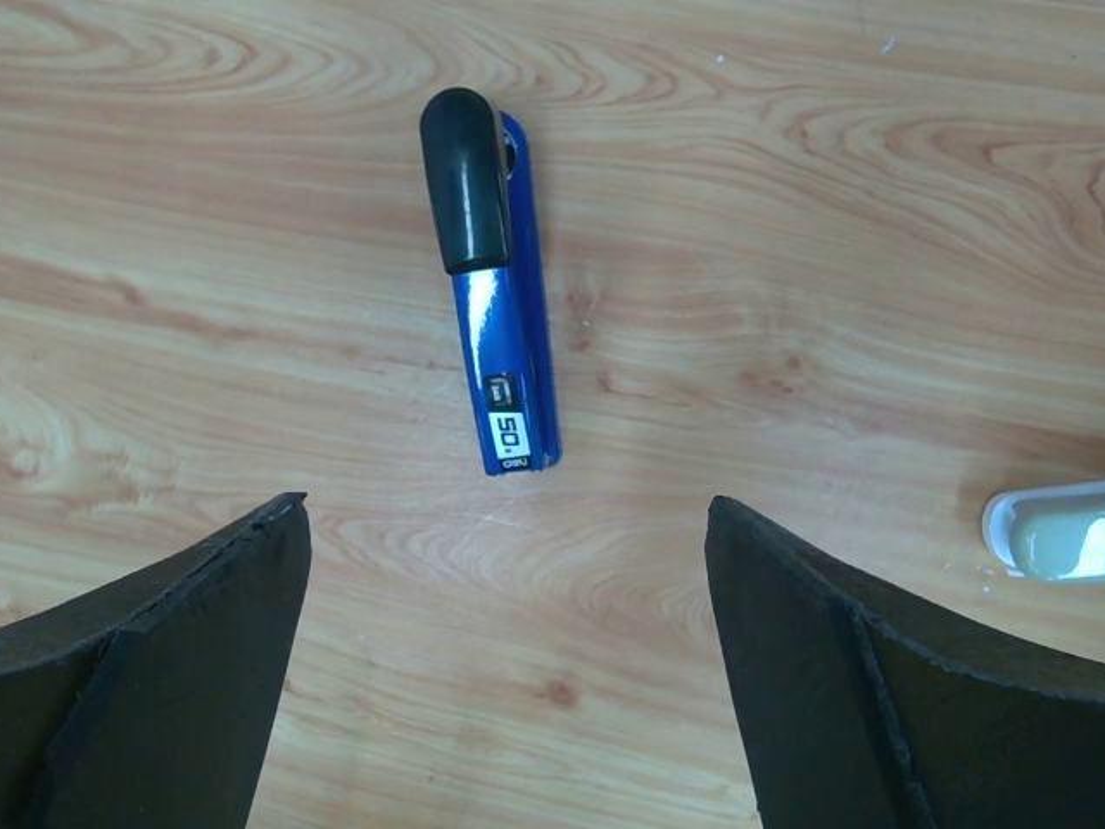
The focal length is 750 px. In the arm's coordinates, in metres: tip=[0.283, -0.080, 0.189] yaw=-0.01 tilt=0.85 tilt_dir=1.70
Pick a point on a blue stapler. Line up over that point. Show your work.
Blue stapler: pixel (475, 147)
Going straight down, the gripper lands at: (569, 441)
Offset right in the image ≈ -0.030 m
Offset up in the image ≈ 0.107 m
Image right, in the arm's axes = (cos(yaw), sin(yaw)) = (cos(-0.01), sin(-0.01)) = (1.000, -0.010)
Image up, in the arm's axes = (-sin(yaw), cos(yaw)) = (0.010, 1.000)
Move = offset right × image right + offset up × image up = -0.030 × (1.000, -0.010) + 0.107 × (0.010, 1.000) = (-0.029, 0.107) m
Target = tip + move = (0.283, -0.080) + (-0.029, 0.107) = (0.254, 0.027) m
Distance to move = √((-0.029)² + 0.107²) = 0.111 m
Lined up to begin with (within 0.02 m)? 0.111 ≥ 0.02, so no
